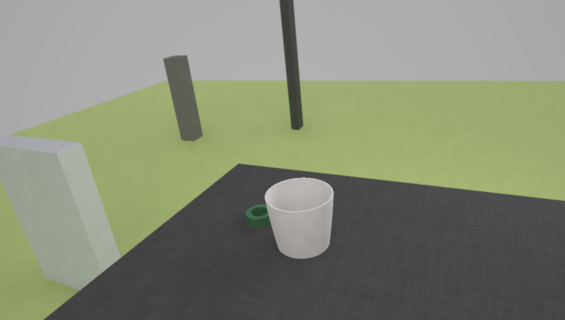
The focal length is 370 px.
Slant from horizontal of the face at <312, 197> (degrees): 84
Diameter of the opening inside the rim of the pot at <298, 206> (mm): 105
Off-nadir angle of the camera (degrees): 66
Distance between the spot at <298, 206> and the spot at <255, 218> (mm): 85
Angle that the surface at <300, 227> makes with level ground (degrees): 84
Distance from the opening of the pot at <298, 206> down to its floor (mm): 86
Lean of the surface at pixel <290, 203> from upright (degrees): 6
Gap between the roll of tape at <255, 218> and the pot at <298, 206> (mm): 36
